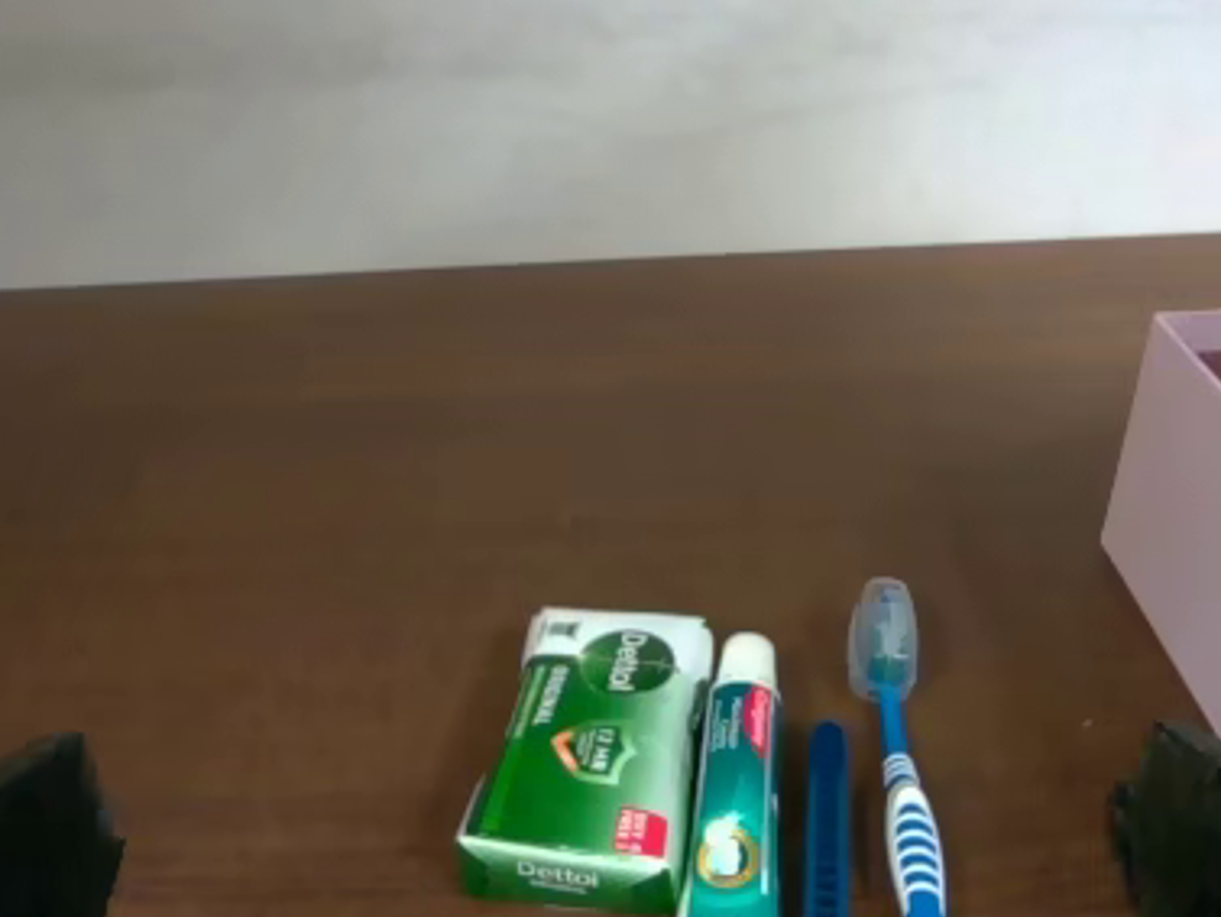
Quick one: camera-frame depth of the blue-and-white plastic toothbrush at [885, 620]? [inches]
Its depth is about 12.8 inches.
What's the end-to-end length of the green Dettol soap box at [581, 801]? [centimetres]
Looks like 8.4 centimetres.
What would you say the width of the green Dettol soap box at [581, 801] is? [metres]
Roughly 0.050 metres.
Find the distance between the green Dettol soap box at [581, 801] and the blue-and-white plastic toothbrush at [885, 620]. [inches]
My estimate is 4.5 inches.
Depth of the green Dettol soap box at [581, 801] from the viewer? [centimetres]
Roughly 26.7 centimetres.
